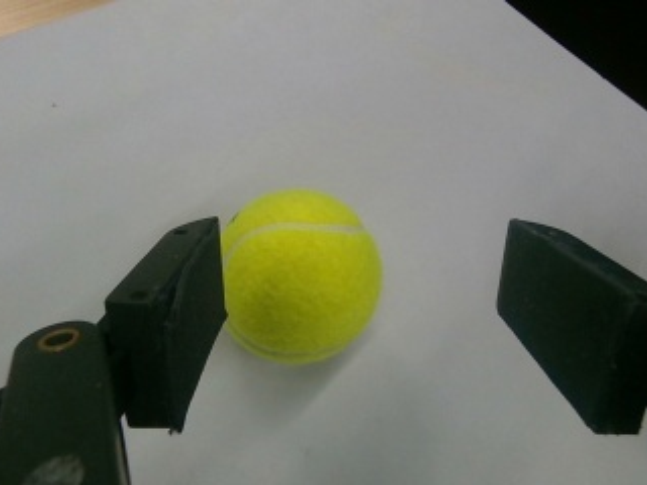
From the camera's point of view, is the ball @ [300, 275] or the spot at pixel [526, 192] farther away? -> spot at pixel [526, 192]
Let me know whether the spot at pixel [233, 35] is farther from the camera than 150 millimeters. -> Yes.
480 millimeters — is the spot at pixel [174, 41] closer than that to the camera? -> Yes.
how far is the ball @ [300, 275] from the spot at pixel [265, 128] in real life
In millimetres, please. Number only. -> 131
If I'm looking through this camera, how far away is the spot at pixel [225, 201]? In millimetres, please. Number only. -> 219
